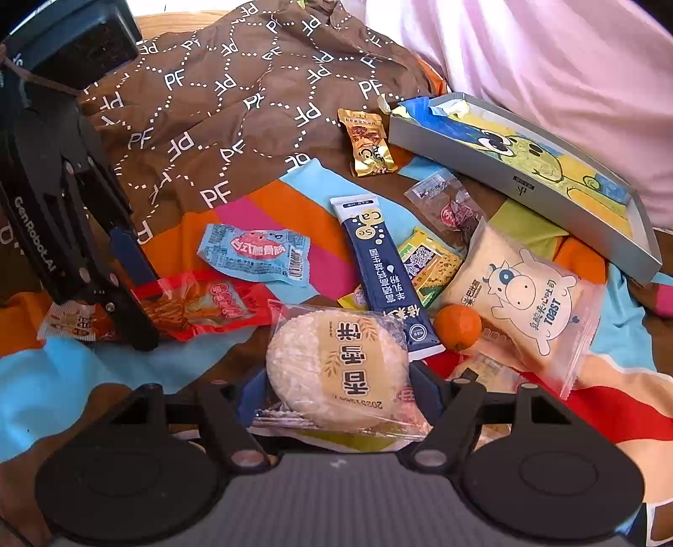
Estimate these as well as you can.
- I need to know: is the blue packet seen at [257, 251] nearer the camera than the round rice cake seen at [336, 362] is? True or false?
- false
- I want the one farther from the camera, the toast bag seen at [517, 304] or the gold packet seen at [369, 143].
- The gold packet is the more distant one.
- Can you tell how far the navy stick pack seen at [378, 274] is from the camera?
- Maybe 0.232 metres.
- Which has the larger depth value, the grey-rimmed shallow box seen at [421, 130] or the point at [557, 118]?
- The point at [557, 118].
